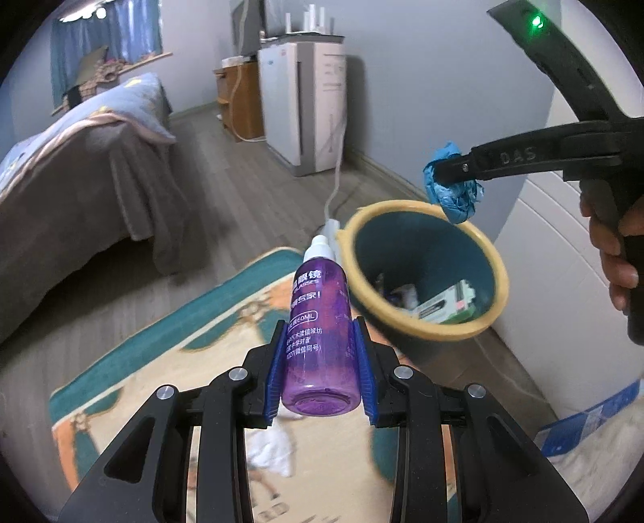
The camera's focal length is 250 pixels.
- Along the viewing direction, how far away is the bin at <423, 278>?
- Roughly 499 millimetres from the viewpoint.
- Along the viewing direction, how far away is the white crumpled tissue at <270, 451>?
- Roughly 185 millimetres from the viewpoint.
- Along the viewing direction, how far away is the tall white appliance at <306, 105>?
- Roughly 773 millimetres from the viewpoint.
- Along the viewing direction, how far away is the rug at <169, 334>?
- Roughly 259 millimetres from the viewpoint.
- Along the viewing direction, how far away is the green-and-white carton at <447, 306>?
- Roughly 387 millimetres from the viewpoint.
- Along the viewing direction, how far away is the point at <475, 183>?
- Roughly 158 millimetres from the viewpoint.
